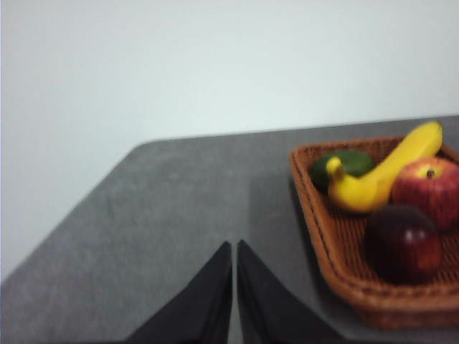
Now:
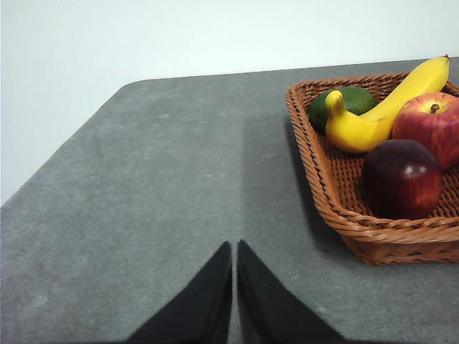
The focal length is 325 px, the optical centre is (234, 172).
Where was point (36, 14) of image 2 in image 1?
[58, 82]
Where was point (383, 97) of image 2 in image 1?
[381, 159]
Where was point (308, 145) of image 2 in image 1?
[312, 209]
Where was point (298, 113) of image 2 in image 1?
[301, 177]
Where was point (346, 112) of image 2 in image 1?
[346, 177]
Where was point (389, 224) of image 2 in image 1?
[392, 292]
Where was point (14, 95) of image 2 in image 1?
[32, 155]
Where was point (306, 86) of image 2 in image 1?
[308, 150]
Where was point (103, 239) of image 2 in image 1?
[113, 303]
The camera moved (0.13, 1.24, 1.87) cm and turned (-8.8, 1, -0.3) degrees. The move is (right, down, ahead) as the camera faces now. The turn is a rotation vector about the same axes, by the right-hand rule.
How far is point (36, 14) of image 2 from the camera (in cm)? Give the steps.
In image 1: (58, 82)
Lens distortion: small
Without the rotation = (58, 82) rotated by (8.8, -1, 0.3) degrees = (41, 23)
Parallax in y = 23 - 14 = 9 px, too small to triangulate
Depth ≈ 65.2 cm
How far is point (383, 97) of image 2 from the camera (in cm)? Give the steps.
In image 1: (381, 159)
Lens distortion: small
Without the rotation = (381, 159) rotated by (8.8, -1, 0.3) degrees = (377, 109)
Parallax in y = 109 - 97 = 12 px
Pixels from centre = 109 - 172 = -63 px
Depth = (focal length * move down - pixels from centre * move ahead) / parallax = (325 * 1.24 - (-63) * 1.87) / 12 = (403 - (-117.81)) / 12 = 520.81 / 12 = 43.4 cm
